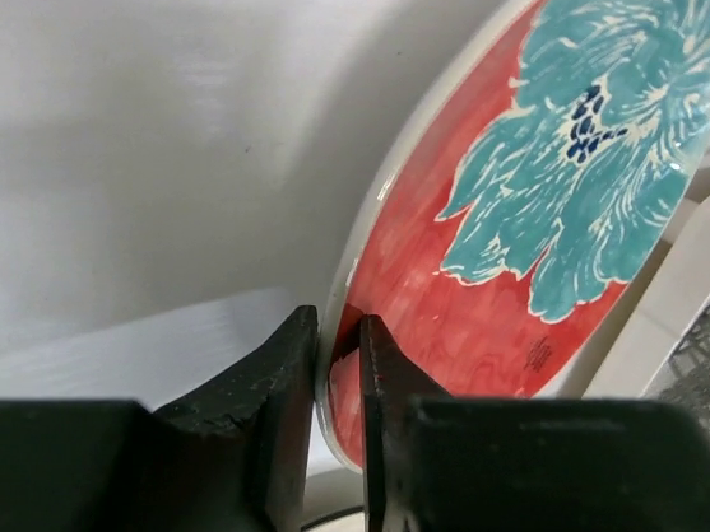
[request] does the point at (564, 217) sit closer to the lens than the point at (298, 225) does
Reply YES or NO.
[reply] NO.
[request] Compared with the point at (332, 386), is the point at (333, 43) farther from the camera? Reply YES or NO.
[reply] NO.
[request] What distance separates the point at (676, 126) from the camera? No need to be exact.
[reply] 0.20 m.
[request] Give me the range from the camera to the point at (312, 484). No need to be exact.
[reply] 0.23 m.
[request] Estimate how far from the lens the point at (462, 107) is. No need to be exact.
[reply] 0.14 m.
